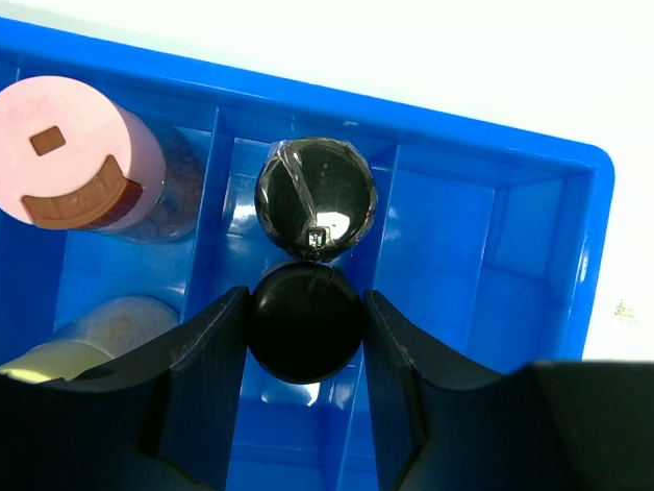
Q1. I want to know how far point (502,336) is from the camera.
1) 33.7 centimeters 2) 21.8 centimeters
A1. 2

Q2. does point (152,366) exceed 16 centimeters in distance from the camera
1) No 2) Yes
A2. 1

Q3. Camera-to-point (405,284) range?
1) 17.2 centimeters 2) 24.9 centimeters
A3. 2

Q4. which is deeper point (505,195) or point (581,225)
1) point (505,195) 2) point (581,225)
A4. 1

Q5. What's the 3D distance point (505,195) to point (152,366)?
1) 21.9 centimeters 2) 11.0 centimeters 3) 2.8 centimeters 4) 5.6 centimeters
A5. 1

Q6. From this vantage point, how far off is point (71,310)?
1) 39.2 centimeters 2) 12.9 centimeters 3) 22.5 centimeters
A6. 3

